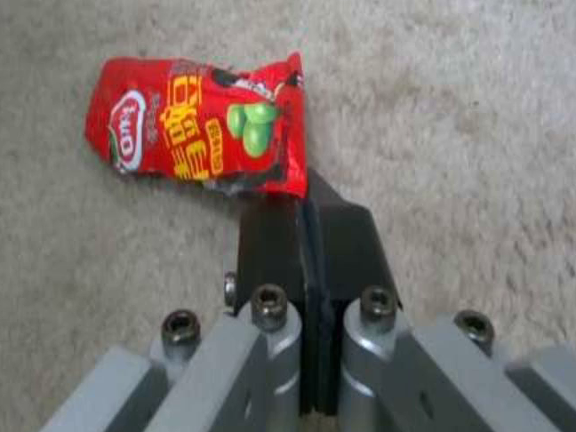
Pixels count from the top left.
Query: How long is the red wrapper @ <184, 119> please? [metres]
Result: 0.071 m
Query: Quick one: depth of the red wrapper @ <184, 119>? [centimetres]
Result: 13.1 cm
